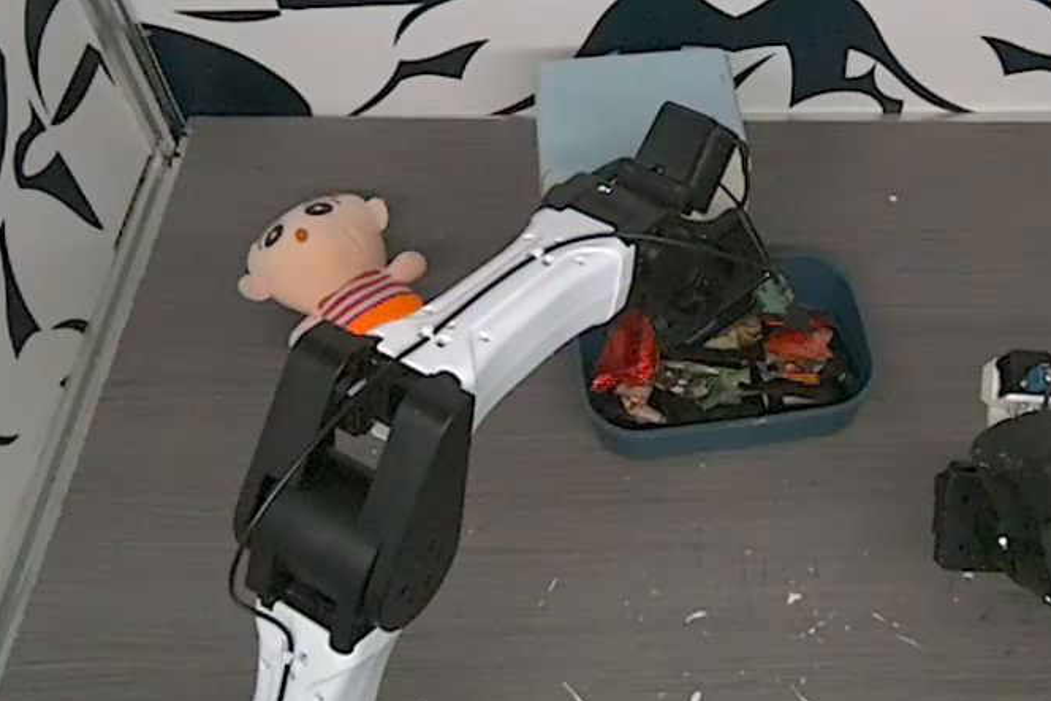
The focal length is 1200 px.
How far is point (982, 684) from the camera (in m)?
0.88
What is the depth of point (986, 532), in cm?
76.8
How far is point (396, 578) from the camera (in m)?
0.55
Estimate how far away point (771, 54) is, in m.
1.21
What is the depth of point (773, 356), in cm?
99.3
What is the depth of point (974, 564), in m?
0.79
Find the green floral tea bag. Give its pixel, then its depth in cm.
(736, 386), 96.9 cm
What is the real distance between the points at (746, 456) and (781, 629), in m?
0.14
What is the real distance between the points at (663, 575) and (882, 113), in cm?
57.3
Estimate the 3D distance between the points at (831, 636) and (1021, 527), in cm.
25.9
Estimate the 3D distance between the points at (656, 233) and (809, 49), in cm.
55.2
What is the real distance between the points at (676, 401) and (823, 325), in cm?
15.5
